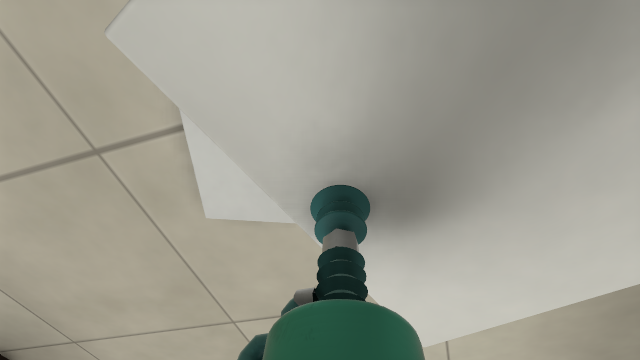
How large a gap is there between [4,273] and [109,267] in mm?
220

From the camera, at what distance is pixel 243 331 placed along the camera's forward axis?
64.4 cm

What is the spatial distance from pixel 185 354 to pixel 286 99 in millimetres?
823

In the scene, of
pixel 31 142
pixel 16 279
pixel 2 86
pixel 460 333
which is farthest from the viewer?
pixel 16 279

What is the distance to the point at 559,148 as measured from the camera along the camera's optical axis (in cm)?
10.5

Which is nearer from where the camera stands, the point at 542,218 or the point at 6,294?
the point at 542,218

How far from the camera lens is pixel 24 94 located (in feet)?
1.181

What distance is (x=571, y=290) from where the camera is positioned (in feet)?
0.488

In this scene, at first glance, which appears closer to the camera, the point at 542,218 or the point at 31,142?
the point at 542,218

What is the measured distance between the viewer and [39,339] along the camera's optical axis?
709 mm

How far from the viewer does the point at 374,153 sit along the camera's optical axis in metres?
0.109

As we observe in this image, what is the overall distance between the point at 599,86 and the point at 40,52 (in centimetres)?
47.6

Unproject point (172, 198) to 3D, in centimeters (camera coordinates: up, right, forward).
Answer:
(-2.7, -21.8, 44.1)

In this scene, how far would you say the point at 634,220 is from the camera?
0.402 feet

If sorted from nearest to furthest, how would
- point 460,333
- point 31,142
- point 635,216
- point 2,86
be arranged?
1. point 635,216
2. point 460,333
3. point 2,86
4. point 31,142

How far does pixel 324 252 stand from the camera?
3.86 inches

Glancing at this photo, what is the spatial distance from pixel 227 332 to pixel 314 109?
684 millimetres

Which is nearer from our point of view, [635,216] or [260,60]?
[260,60]

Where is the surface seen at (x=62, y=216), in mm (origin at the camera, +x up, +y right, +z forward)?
(-58, -409, 473)

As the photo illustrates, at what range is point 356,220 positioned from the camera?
0.109 metres

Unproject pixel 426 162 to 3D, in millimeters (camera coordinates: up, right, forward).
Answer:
(6, 39, 110)

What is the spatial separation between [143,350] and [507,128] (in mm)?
891
